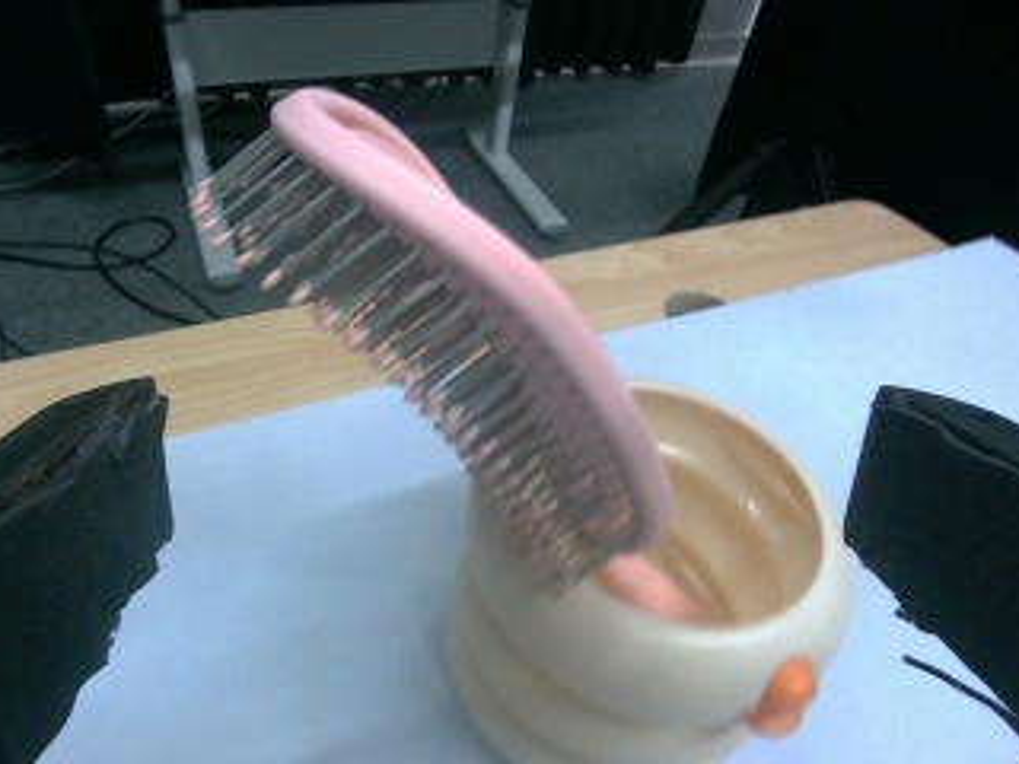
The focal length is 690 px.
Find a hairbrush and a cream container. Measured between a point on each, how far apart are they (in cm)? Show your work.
Hairbrush: at (332, 205), depth ≈ 9.8 cm
Cream container: at (603, 682), depth ≈ 16.0 cm
Gap in the image plane ≈ 10.9 cm
Depth gap = 16.0 - 9.8 = 6.2 cm
Distance = √(gap in the image plane² + depth gap²) = √(10.9² + 6.2²) = 12.5 cm
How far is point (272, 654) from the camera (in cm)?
24.0
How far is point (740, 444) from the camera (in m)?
0.20
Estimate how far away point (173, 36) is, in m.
1.33
